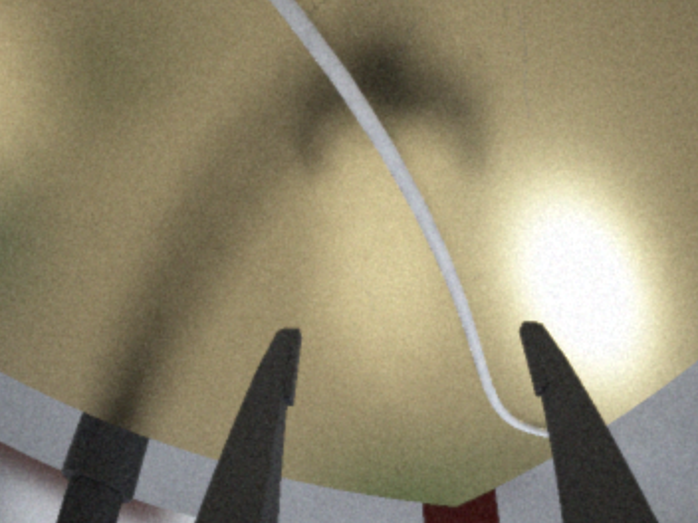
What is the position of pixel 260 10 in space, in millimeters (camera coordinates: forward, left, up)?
(117, 28, 75)

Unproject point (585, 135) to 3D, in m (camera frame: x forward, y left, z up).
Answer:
(0.138, -0.084, 0.045)

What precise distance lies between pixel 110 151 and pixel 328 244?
95 millimetres

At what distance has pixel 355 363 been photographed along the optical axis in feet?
0.759

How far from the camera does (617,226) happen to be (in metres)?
0.164

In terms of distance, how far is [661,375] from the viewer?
9.59 inches

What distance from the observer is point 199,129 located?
0.477 ft

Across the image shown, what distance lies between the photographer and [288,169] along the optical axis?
0.155 metres

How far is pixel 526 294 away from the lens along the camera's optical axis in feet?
0.631

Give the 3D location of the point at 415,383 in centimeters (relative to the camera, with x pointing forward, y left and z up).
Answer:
(24.3, -3.7, -6.9)

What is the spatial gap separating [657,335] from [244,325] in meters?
0.231

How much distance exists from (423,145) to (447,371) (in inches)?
5.37

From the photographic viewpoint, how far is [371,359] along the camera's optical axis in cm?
22.8

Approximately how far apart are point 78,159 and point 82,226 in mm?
36

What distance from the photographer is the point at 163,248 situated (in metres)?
0.183

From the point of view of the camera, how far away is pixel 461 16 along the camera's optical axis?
0.380ft
